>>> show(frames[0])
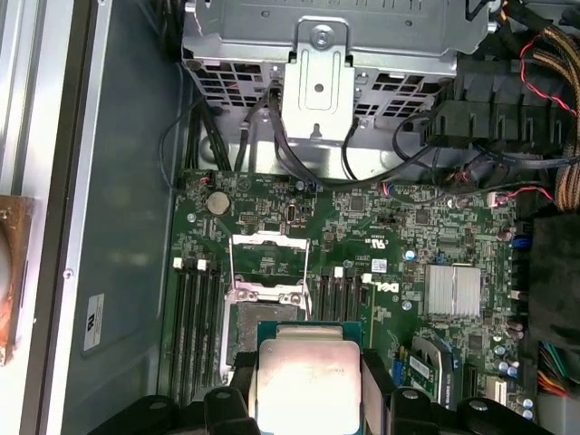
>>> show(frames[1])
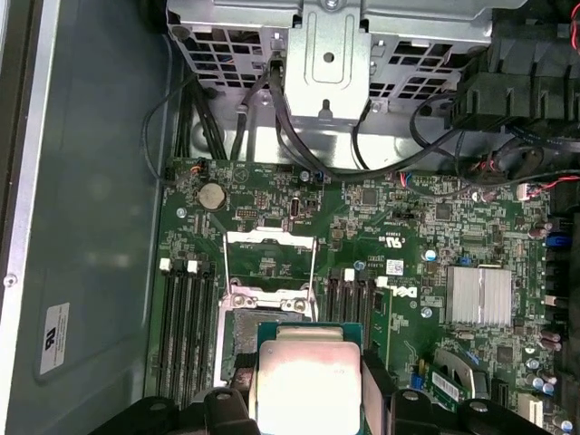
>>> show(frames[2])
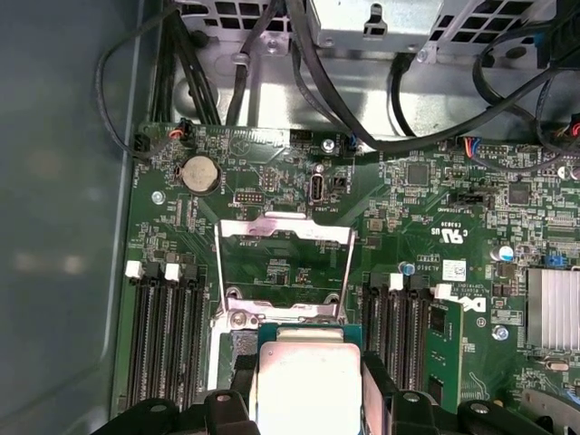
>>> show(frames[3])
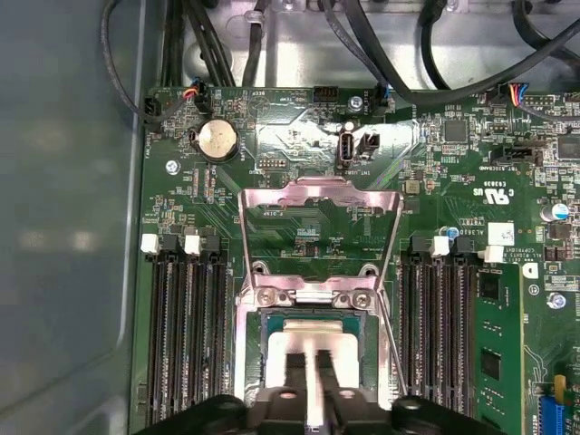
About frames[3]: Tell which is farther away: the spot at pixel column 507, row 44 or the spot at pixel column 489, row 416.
the spot at pixel column 507, row 44

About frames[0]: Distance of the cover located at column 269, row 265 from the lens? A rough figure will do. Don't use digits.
thirty-two centimetres

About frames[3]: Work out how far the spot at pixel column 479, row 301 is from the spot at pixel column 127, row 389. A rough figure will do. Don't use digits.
eighteen centimetres

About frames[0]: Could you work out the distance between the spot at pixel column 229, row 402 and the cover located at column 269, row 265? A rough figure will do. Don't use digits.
twenty-one centimetres

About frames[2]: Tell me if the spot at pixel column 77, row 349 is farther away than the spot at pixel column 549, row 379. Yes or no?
no

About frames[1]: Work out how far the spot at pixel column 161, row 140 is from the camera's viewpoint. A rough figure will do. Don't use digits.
twenty-eight centimetres

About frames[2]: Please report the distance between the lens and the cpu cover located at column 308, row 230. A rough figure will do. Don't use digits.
twenty centimetres

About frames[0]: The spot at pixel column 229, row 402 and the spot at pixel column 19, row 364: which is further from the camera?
the spot at pixel column 19, row 364

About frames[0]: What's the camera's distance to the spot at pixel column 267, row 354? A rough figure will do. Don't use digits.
fifteen centimetres

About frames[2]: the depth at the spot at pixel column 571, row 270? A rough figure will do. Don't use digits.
nineteen centimetres

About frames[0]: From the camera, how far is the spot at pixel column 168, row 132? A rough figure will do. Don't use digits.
twenty-nine centimetres

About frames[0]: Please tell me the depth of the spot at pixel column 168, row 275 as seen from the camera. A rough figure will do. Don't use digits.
thirty-one centimetres

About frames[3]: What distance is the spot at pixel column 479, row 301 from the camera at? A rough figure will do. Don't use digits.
seventeen centimetres

